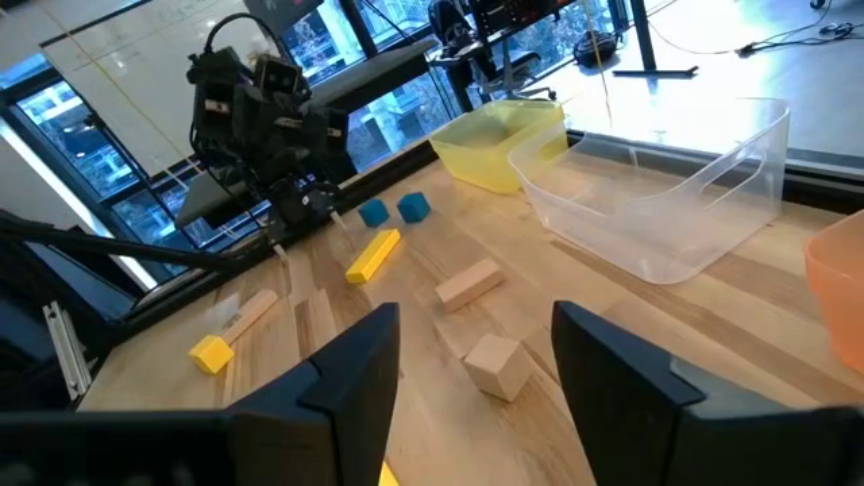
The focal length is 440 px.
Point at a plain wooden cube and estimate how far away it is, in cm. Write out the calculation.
Pixel: (496, 359)
Endpoints: (474, 349), (524, 383)
Span in the image = sqrt((524 - 474)**2 + (383 - 349)**2) = 60 px
Physical span ~ 4.1 cm
Distance from the camera = focal length * physical span / span in the image = 440 * 4.1 / 60 = 30.1 cm
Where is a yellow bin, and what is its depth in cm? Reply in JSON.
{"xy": [488, 132], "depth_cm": 73.4}
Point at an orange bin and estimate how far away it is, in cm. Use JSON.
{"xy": [834, 247], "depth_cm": 21.1}
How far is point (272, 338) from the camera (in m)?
0.509
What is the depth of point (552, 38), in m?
3.256
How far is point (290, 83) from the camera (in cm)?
57.5
